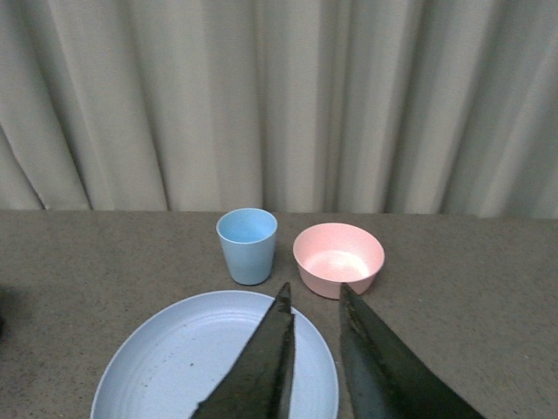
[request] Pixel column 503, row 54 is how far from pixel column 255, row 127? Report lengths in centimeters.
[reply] Best guess: 38.4 cm.
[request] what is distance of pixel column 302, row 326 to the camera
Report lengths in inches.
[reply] 15.0 in.
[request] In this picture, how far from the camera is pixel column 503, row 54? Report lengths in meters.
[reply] The camera is 0.507 m from pixel column 503, row 54.
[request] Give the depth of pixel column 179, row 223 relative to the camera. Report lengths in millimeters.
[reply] Pixel column 179, row 223 sits about 599 mm away.
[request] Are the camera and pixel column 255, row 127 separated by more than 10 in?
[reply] yep
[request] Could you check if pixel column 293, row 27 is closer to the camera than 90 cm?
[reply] yep
